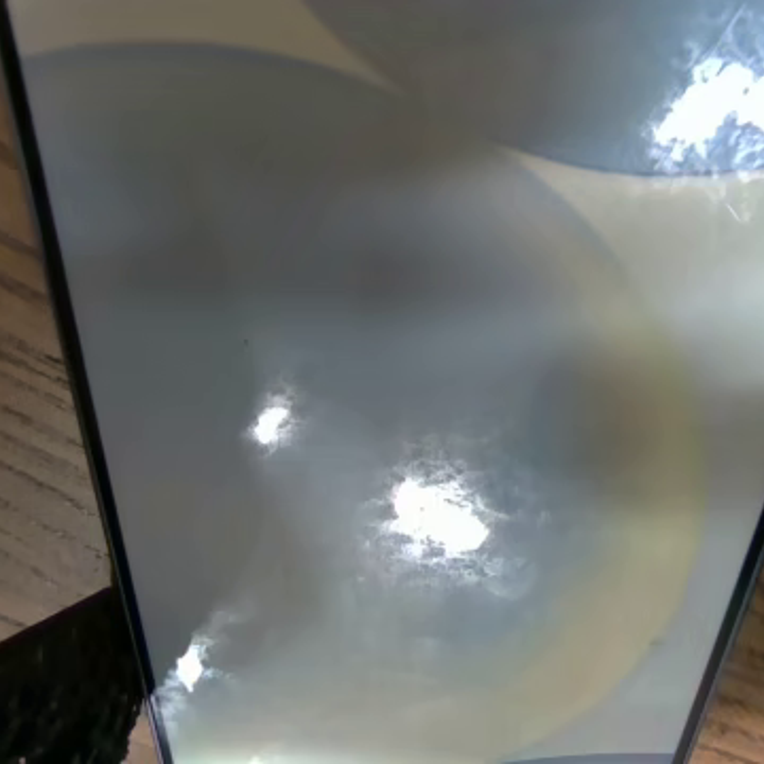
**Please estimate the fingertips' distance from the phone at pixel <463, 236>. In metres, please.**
roughly 0.06 m

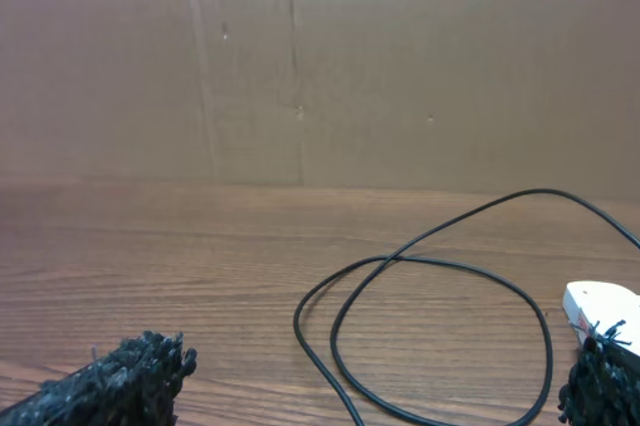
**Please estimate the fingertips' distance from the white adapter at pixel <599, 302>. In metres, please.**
roughly 0.32 m

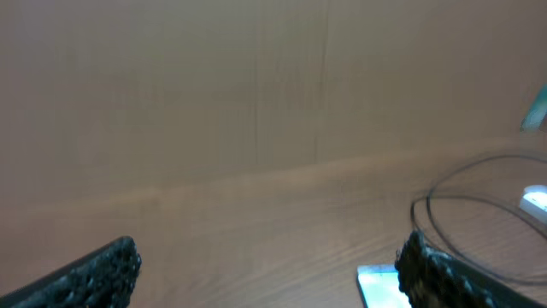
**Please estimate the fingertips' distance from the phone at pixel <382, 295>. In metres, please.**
roughly 0.36 m

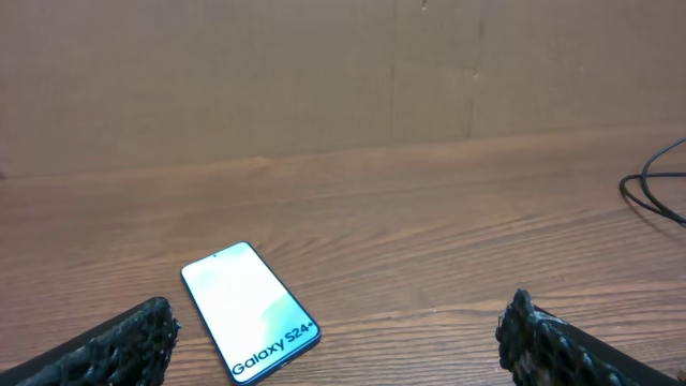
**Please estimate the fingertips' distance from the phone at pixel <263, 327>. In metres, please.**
roughly 0.22 m

